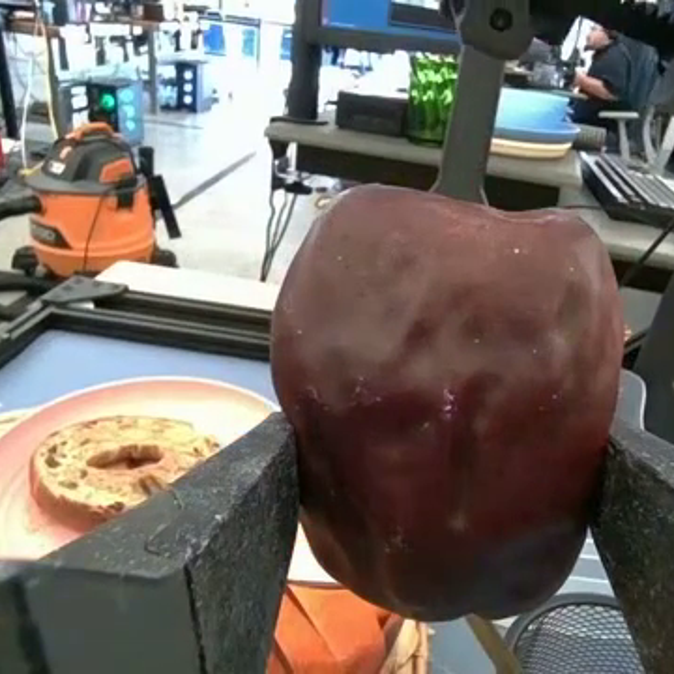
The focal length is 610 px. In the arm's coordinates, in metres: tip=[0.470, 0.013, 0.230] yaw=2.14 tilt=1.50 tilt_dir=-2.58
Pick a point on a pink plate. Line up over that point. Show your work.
Pink plate: at (8, 491)
Where the gripper would land: (444, 448)
Gap right in the image ≈ -0.215 m
Gap up in the image ≈ 0.195 m, after correcting for the viewing angle (in raw pixels, the point is below the landing spot)
Image right, in the arm's axes = (cos(yaw), sin(yaw)) = (cos(2.14), sin(2.14)) = (-0.539, 0.842)
Image up, in the arm's axes = (-sin(yaw), cos(yaw)) = (-0.842, -0.539)
Move = gap right × image right + gap up × image up = -0.215 × (-0.539, 0.842) + 0.195 × (-0.842, -0.539) = (-0.048, -0.286) m
Goal = tip + move = (0.470, 0.013) + (-0.048, -0.286) = (0.422, -0.273) m
Distance to move = √((-0.048)² + (-0.286)²) = 0.290 m
Lined up before moving (within 0.02 m)? 0.290 ≥ 0.02, so no
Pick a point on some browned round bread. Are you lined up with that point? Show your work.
Browned round bread: at (122, 459)
Where the gripper would land: (444, 448)
Gap right in the image ≈ -0.162 m
Gap up in the image ≈ 0.229 m
Image right, in the arm's axes = (cos(yaw), sin(yaw)) = (cos(2.14), sin(2.14)) = (-0.539, 0.842)
Image up, in the arm's axes = (-sin(yaw), cos(yaw)) = (-0.842, -0.539)
Move = gap right × image right + gap up × image up = -0.162 × (-0.539, 0.842) + 0.229 × (-0.842, -0.539) = (-0.105, -0.260) m
Goal = tip + move = (0.470, 0.013) + (-0.105, -0.260) = (0.365, -0.247) m
Distance to move = √((-0.105)² + (-0.260)²) = 0.280 m
Lined up (within 0.02 m)? 0.280 ≥ 0.02, so no
